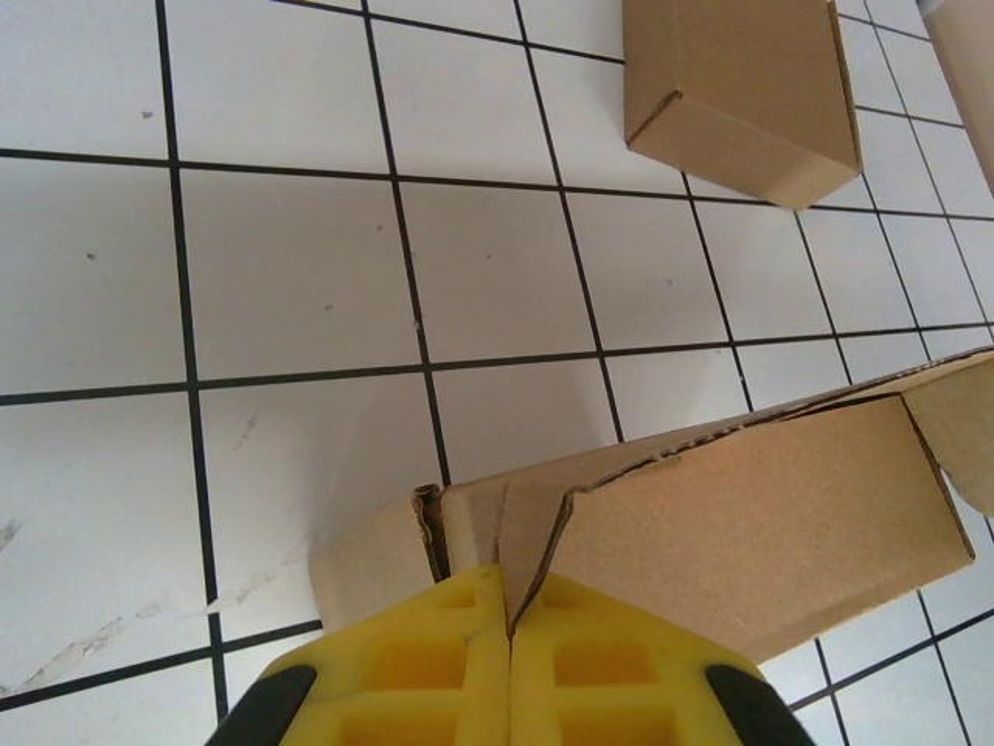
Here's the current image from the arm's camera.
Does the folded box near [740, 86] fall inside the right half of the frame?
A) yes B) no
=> A)
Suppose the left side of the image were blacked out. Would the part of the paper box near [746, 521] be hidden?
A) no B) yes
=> A)
